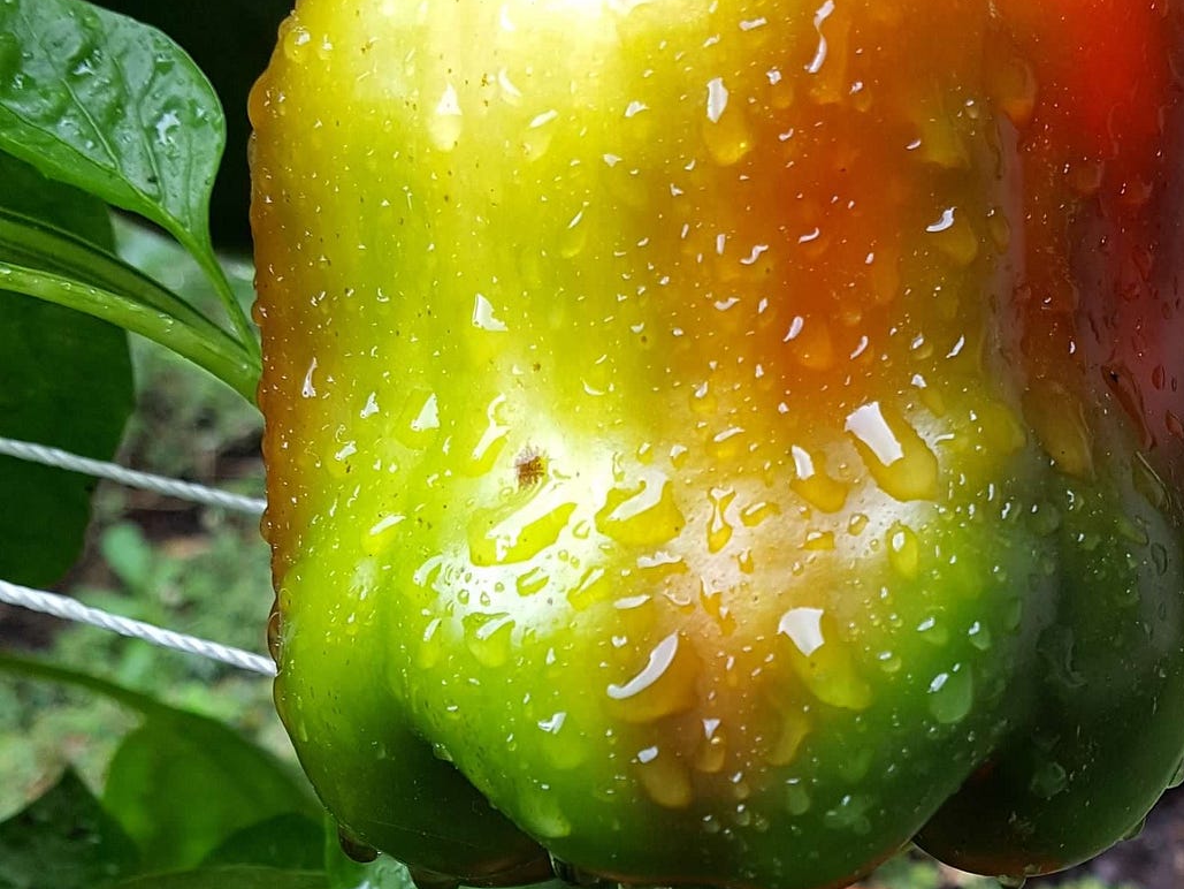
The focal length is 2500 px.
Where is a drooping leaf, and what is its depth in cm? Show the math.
Position in the image: (193, 788)
Opposite edges: (104, 791), (297, 785)
Apparent size = √((297 − 104)² + (791 − 785)²) = 193 px
Actual size ≈ 2.2 cm
Depth = focal length × actual size ÷ apparent size = 2500 × 2.2 ÷ 193 = 28.5 cm
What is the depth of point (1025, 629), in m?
0.19
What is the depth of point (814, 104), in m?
0.19
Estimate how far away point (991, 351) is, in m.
0.20
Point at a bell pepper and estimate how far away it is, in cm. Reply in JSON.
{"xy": [763, 348], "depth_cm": 19.2}
